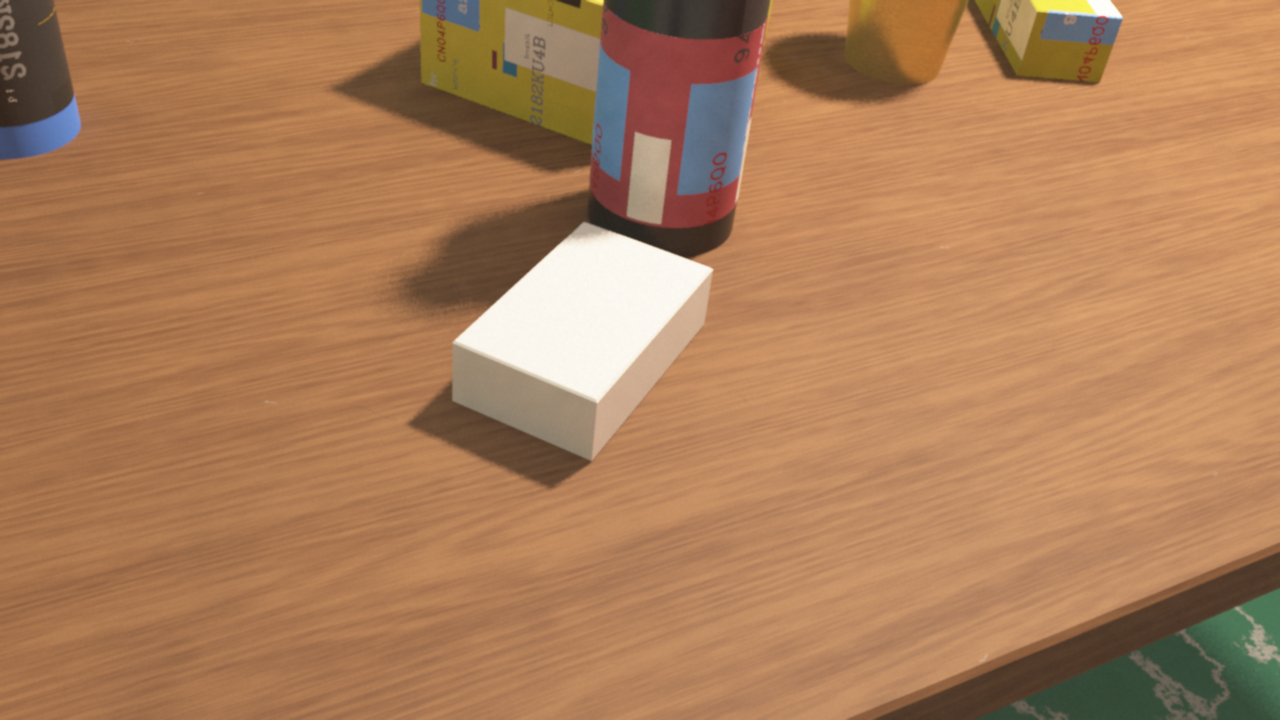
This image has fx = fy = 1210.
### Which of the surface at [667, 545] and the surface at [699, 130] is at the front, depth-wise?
The surface at [667, 545]

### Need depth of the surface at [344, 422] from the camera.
Around 40.6cm

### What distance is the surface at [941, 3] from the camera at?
Around 61.5cm

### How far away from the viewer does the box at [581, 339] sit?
Around 40.8cm

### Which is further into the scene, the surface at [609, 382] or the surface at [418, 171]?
The surface at [418, 171]

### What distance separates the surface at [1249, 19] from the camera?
Around 76.6cm

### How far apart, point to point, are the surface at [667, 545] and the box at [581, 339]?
Around 7.7cm

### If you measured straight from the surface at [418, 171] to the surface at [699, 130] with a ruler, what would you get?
Around 13.9cm

